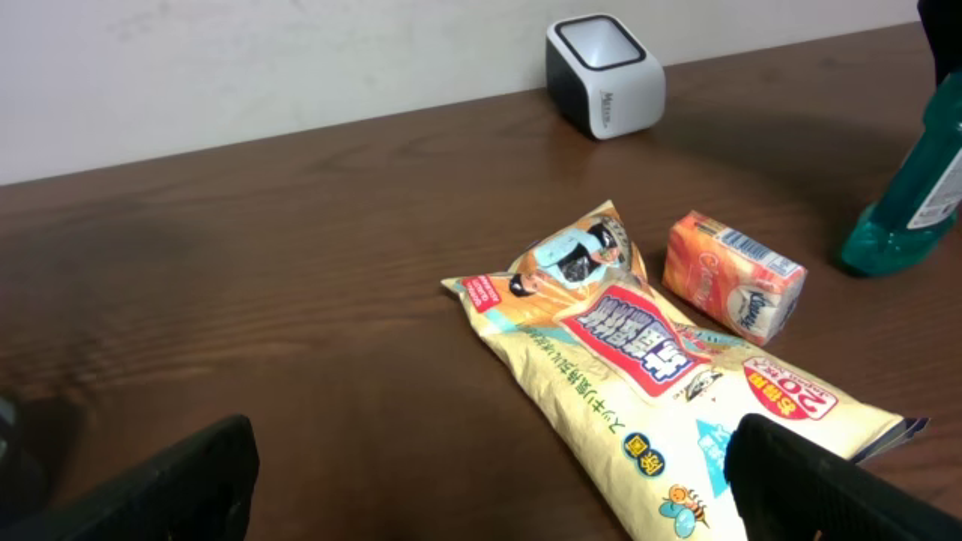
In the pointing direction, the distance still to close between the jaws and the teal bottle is 0.207 meters.
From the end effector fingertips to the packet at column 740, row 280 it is 0.226 meters.
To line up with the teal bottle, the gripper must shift right.
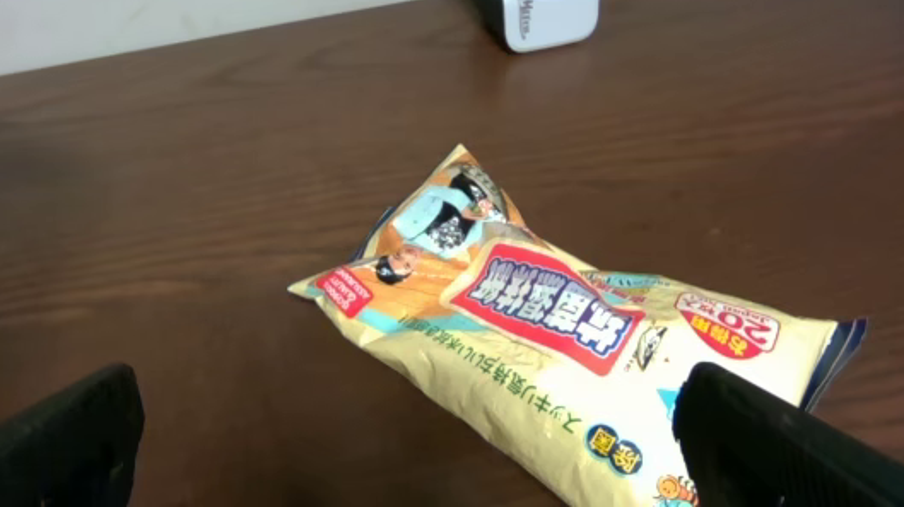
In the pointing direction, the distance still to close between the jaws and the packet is 0.100 meters.
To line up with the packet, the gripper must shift right.
